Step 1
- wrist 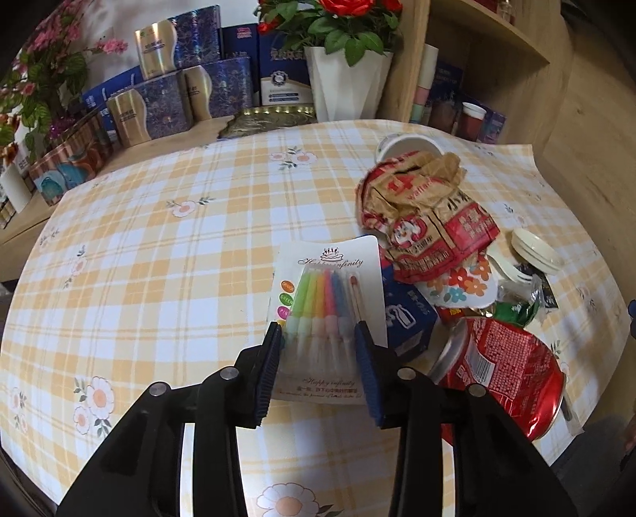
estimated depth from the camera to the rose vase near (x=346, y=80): 14in
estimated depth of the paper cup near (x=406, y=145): 9in
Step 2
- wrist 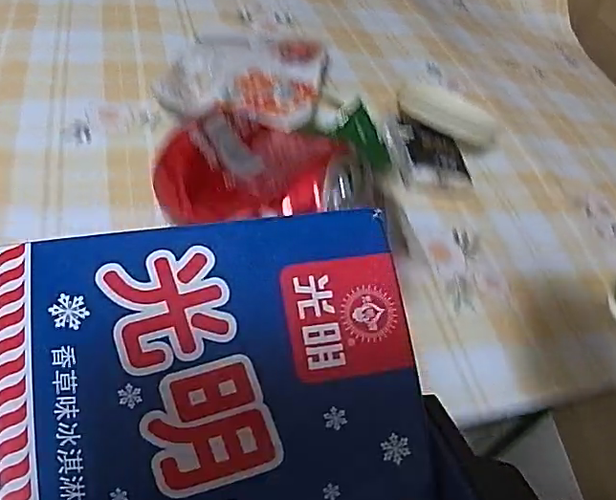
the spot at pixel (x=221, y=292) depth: 4in
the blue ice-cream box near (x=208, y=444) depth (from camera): 3in
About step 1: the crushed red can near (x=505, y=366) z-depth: 5in
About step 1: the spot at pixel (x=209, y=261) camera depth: 8in
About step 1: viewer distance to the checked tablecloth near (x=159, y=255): 8in
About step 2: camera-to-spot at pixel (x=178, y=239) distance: 4in
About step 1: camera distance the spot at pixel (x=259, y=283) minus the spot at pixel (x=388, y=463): 3in
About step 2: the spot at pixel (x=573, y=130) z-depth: 22in
